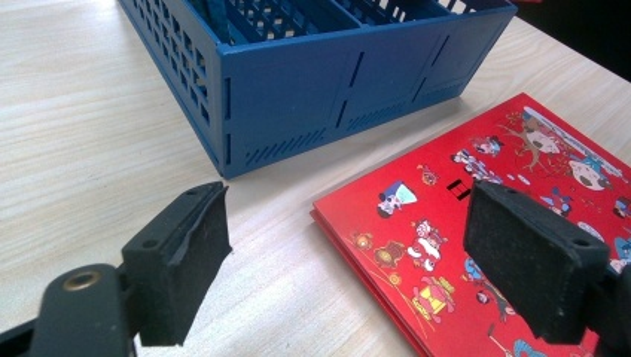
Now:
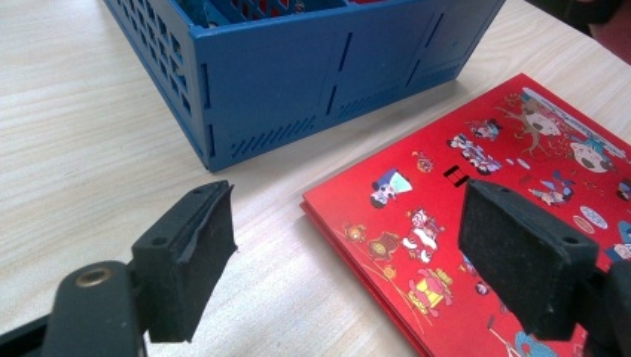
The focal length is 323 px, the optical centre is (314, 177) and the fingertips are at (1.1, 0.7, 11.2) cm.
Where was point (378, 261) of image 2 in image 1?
[384, 268]
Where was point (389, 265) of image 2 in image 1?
[394, 272]
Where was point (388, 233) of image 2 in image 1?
[393, 242]
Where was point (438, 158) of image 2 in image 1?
[442, 172]
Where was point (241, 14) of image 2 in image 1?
[258, 30]
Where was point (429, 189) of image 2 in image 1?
[433, 201]
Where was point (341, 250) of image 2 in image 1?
[349, 257]
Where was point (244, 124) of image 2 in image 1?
[260, 134]
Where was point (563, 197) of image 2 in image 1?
[561, 212]
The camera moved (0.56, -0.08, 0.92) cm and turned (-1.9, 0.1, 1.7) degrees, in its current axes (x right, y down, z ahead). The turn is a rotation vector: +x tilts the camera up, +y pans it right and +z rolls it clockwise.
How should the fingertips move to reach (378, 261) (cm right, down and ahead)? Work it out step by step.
Same point in image 1: (384, 268)
Lens distortion: small
Without the rotation = (384, 268) rotated by (1.9, -0.1, -1.7) degrees = (385, 254)
Shift in x = 385 - 378 = 7 px, too small to triangulate
Depth by eye ~ 15.8 cm
Right of the camera = (x - centre x) * depth / focal length = (378 - 314) * 15.8 / 323 = 3.1 cm
Down from the camera = (y - centre y) * depth / focal length = (261 - 177) * 15.8 / 323 = 4.1 cm
Offset = (right, down, depth) - fingertips = (3.1, 4.1, 15.8) - (1.1, 0.7, 11.2) = (2.0, 3.4, 4.6) cm
Would the fingertips close on that exact spot? no
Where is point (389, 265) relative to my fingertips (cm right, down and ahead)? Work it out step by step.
Same point in image 1: (394, 272)
Lens distortion: small
Without the rotation = (394, 272) rotated by (1.9, -0.1, -1.7) degrees = (395, 258)
Shift in y = 258 - 265 = -7 px, too small to triangulate
Depth by eye ~ 15.7 cm
Right of the camera = (x - centre x) * depth / focal length = (389 - 314) * 15.7 / 323 = 3.6 cm
Down from the camera = (y - centre y) * depth / focal length = (265 - 177) * 15.7 / 323 = 4.3 cm
Offset = (right, down, depth) - fingertips = (3.6, 4.3, 15.7) - (1.1, 0.7, 11.2) = (2.5, 3.6, 4.5) cm
Would the fingertips close on that exact spot? no
